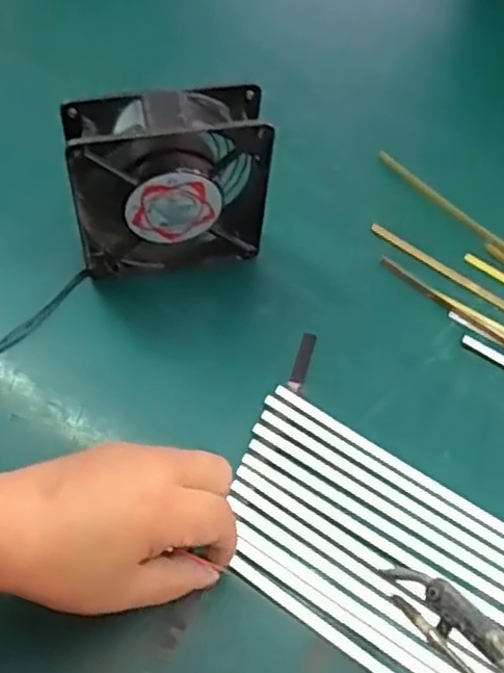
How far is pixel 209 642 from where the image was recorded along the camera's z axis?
35.7 centimetres

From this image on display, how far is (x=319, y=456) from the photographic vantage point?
42.1 cm

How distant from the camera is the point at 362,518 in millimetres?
403

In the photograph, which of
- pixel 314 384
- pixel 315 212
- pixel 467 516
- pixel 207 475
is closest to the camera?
pixel 207 475

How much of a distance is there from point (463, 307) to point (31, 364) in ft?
0.960

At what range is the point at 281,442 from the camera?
422 mm

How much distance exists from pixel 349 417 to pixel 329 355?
4.6 centimetres

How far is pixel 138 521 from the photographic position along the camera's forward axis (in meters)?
0.302

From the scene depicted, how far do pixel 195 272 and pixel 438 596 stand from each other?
0.907ft

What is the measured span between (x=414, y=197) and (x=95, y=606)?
38.4 cm

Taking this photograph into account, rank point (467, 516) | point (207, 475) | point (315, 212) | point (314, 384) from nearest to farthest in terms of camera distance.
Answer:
point (207, 475) < point (467, 516) < point (314, 384) < point (315, 212)

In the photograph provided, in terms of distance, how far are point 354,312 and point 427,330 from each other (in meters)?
0.050

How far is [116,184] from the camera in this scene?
0.447 m

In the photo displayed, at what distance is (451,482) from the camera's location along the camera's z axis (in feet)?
1.381

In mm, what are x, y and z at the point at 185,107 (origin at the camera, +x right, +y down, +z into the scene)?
(-39, -133, 414)

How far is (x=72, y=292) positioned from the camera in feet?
1.572

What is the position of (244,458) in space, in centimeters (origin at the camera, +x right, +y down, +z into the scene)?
(-0.4, 7.2, 41.3)

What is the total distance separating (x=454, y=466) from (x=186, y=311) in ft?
0.652

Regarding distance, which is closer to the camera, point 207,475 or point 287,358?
point 207,475

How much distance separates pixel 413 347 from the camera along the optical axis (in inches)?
18.70

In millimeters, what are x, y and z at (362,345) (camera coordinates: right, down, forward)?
(73, 6, 474)

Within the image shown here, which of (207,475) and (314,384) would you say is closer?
(207,475)
